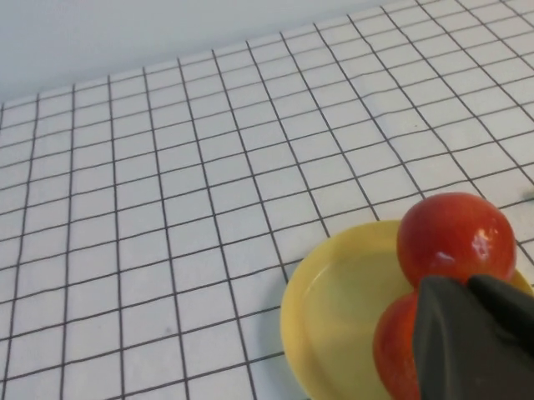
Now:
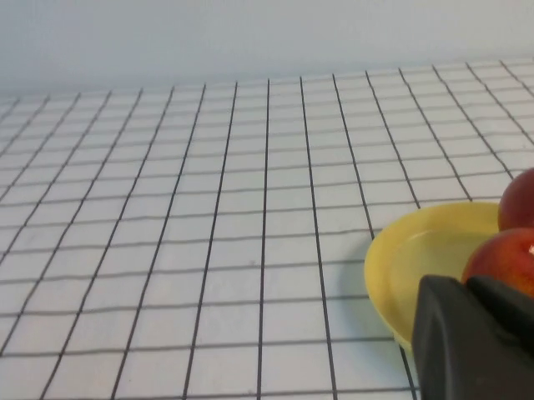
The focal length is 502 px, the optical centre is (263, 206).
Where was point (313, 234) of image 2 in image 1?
[225, 281]
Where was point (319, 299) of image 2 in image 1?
[243, 364]
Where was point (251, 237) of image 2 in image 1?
[162, 296]
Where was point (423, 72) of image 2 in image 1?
[306, 36]
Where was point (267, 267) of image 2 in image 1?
[184, 333]
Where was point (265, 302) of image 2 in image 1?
[190, 378]
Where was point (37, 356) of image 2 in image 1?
out of view
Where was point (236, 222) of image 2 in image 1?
[143, 279]
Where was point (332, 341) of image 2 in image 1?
out of view
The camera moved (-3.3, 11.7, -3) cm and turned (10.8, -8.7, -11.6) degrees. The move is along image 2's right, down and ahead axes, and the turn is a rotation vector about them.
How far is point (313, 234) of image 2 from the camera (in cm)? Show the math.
Match in image 1: (225, 281)
Lens distortion: small
Without the rotation = (225, 281) rotated by (-10.8, 8.7, 11.6) degrees = (276, 379)
Shift in y = 379 − 234 = 145 px
Pixels from centre = 379 − 206 = 173 px
Depth = (focal length × move down − pixels from centre × move ahead) ÷ shift = (502 × 11.7 − 173 × (-3)) ÷ 145 = (5873.4 − (-519)) ÷ 145 = 6392.4 ÷ 145 = 44.1 cm
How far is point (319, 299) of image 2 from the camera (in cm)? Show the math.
Match in image 1: (243, 364)
Lens distortion: small
Without the rotation = (243, 364) rotated by (-10.8, 8.7, 11.6) degrees = (276, 475)
Shift in y = 475 − 299 = 176 px
Pixels from centre = 475 − 206 = 269 px
Depth = (focal length × move down − pixels from centre × move ahead) ÷ shift = (502 × 11.7 − 269 × (-3)) ÷ 176 = (5873.4 − (-807)) ÷ 176 = 6680.4 ÷ 176 = 38.0 cm
